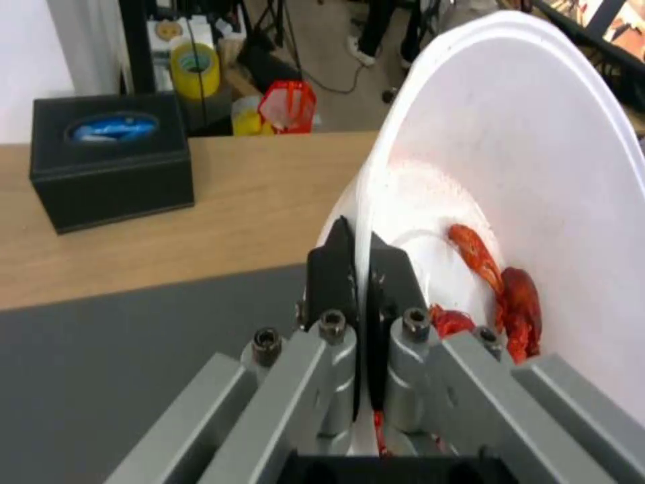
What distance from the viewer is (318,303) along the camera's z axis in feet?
0.335

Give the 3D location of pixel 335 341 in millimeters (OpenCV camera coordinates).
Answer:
(4, 21, 92)

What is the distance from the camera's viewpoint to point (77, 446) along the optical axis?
0.382 meters

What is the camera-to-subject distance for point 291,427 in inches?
2.74

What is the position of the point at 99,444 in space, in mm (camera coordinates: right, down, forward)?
(-266, 181, 388)

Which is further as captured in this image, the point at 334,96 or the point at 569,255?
the point at 334,96

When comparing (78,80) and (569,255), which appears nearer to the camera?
(569,255)

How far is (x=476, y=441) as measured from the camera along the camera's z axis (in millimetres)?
74

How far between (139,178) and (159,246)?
0.085m

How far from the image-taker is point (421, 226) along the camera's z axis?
216 millimetres

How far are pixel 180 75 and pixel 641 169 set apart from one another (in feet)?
2.945

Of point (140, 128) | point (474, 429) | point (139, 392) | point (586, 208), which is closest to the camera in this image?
point (474, 429)

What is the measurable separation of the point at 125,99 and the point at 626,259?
643mm

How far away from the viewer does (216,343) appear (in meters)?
0.474

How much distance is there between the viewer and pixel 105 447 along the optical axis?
15.28 inches

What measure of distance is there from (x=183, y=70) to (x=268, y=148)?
13.50 inches

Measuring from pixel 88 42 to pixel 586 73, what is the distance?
2.542 feet

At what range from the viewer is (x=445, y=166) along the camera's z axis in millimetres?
218

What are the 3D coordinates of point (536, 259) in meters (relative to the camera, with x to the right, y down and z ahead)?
(0.151, 0.008, 0.228)

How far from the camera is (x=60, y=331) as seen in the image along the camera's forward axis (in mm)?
436

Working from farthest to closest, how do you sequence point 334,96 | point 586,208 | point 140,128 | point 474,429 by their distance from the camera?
point 334,96, point 140,128, point 586,208, point 474,429

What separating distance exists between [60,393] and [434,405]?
48.7cm
